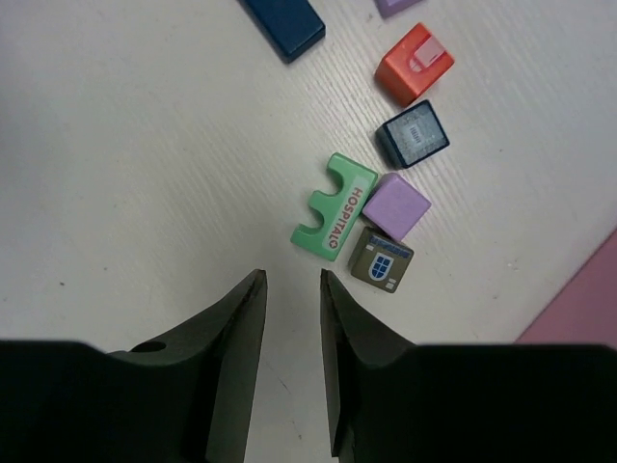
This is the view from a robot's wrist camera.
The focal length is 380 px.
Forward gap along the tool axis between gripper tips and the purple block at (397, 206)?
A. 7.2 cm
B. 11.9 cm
A

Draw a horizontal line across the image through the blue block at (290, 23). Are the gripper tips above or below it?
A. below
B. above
A

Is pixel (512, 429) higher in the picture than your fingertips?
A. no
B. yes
A

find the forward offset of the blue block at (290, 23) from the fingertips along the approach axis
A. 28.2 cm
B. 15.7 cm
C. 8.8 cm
B

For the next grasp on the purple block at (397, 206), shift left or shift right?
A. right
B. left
A

